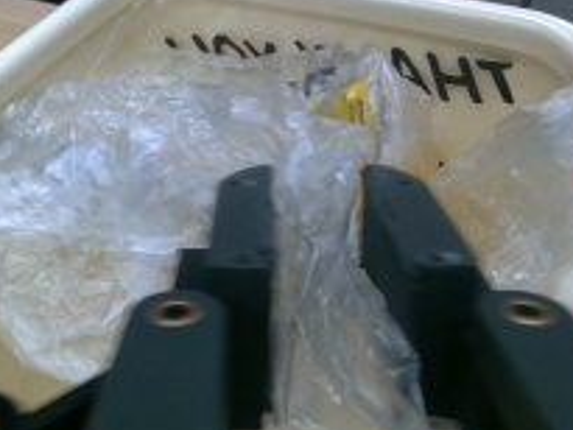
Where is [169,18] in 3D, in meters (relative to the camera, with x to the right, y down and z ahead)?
(-0.041, -0.069, 0.209)

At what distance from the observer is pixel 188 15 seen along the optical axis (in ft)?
0.683

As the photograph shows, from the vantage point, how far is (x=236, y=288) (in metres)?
0.077

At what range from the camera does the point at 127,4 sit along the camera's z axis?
0.199m

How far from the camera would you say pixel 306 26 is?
200mm

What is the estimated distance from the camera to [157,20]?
0.209 meters

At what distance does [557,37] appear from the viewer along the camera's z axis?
16.7 cm

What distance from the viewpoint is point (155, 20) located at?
0.685 feet

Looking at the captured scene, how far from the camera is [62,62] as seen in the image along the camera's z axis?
0.601 feet

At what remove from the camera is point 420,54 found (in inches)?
7.50
